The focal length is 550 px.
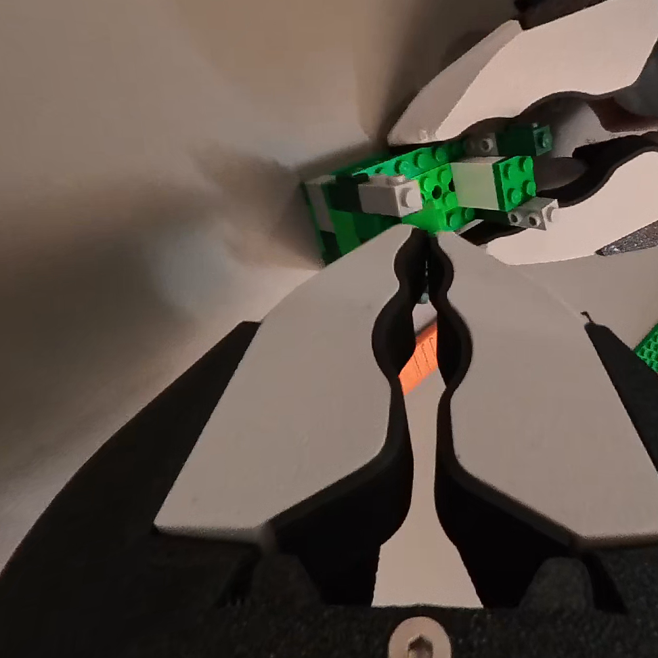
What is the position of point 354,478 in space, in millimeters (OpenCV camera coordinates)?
(4, 18, 71)

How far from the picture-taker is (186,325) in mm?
167

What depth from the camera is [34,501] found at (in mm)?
160

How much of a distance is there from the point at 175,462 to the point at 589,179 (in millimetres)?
161

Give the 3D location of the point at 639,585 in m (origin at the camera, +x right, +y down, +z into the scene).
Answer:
(0.034, 0.027, 0.056)

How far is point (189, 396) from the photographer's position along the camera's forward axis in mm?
86

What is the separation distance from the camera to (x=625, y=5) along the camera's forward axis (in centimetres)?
13.7

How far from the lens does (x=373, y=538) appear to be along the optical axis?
78mm

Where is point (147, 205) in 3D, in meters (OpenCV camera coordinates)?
(-0.046, -0.034, 0.152)

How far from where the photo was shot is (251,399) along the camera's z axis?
0.277ft

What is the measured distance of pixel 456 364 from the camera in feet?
0.328

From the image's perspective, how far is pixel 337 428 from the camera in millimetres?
78

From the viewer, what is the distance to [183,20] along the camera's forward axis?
5.64 inches
